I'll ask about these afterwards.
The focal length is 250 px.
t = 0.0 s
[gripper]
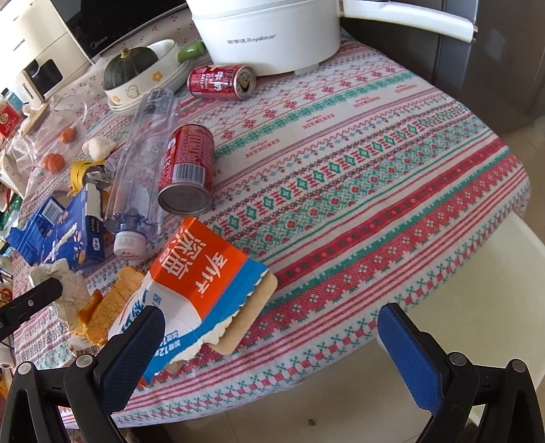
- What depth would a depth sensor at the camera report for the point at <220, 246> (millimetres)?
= 185
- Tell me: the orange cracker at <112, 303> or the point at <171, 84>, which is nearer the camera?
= orange cracker at <112, 303>
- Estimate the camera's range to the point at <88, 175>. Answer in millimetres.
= 249
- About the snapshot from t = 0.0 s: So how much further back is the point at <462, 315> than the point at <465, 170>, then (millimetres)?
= 155
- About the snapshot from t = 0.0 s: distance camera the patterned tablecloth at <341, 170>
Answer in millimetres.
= 231
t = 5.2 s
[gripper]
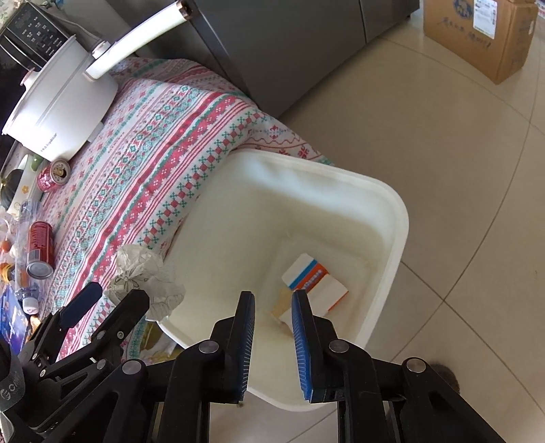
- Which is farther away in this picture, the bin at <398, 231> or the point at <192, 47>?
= point at <192, 47>
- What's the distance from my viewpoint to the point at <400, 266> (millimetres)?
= 431
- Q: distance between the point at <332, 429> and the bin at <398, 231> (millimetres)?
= 427
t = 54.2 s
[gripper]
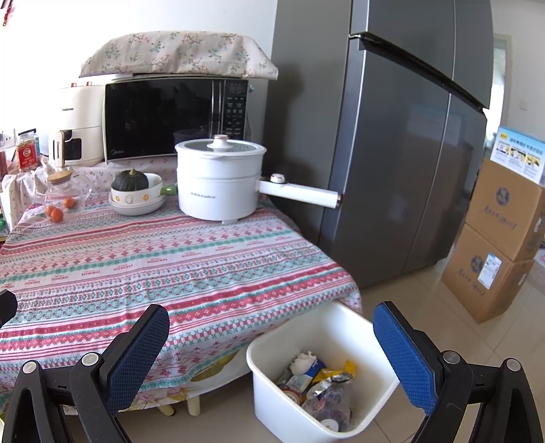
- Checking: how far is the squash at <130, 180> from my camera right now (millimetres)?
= 577
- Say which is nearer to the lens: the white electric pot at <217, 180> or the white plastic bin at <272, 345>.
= white plastic bin
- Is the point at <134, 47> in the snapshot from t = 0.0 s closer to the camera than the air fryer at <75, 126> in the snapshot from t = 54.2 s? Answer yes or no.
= Yes
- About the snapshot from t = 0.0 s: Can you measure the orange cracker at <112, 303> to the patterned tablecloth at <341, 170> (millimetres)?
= 252
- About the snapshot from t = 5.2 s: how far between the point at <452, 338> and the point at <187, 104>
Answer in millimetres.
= 573
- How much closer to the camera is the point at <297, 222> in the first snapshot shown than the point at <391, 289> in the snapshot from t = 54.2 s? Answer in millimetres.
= 710
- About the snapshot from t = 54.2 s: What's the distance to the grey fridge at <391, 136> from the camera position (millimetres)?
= 607
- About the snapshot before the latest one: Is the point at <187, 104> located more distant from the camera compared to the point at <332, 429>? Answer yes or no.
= No
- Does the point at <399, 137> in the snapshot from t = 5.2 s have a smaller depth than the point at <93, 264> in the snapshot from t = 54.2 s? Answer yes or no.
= No
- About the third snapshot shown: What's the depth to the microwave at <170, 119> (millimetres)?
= 674
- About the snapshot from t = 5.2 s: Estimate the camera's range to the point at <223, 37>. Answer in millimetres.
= 339
